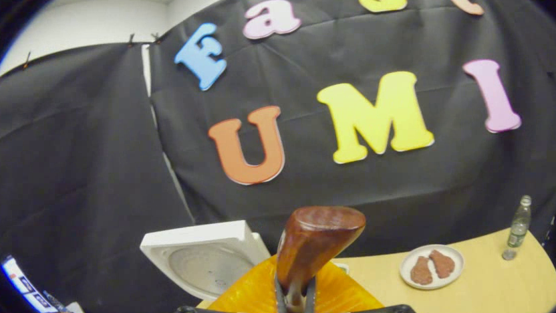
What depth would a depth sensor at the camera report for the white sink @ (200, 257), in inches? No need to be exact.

Roughly 12 in.

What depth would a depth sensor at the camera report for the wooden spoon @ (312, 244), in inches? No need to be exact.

Roughly 3 in.

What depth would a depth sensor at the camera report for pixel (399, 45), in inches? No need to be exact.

Roughly 23 in.

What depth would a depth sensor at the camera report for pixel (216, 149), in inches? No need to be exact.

Roughly 35 in.

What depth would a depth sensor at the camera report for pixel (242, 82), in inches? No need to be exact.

Roughly 32 in.

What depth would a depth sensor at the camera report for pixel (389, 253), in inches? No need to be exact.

Roughly 26 in.

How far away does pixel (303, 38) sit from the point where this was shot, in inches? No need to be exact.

Roughly 28 in.

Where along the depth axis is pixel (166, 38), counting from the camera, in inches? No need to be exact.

Roughly 34 in.

